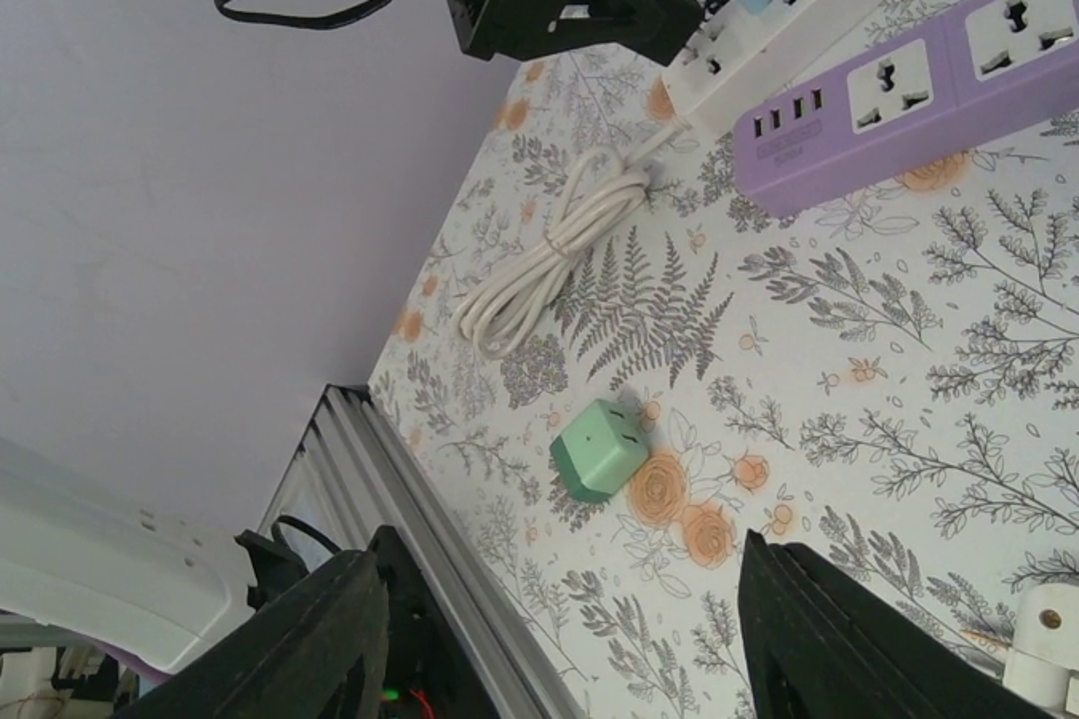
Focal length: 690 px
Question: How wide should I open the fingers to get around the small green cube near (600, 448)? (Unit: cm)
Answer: 5.7 cm

